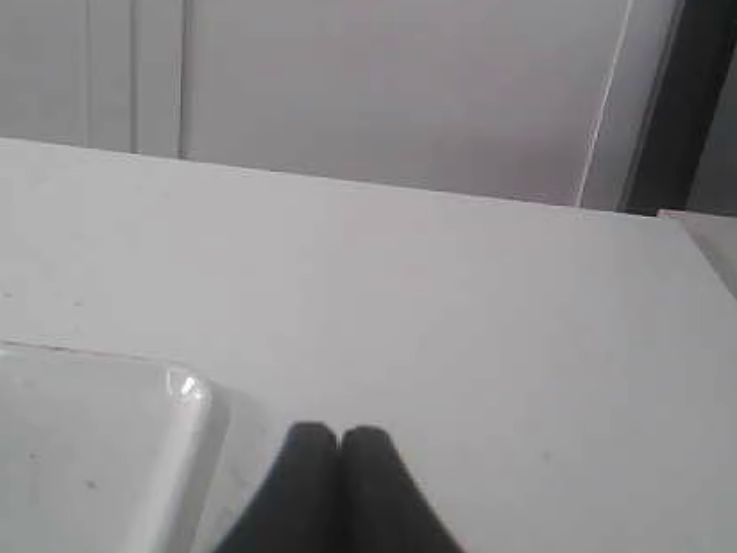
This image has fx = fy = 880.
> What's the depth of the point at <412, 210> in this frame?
71.4 cm.
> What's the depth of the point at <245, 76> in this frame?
86.6 cm.
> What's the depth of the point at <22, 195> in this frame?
67.7 cm.
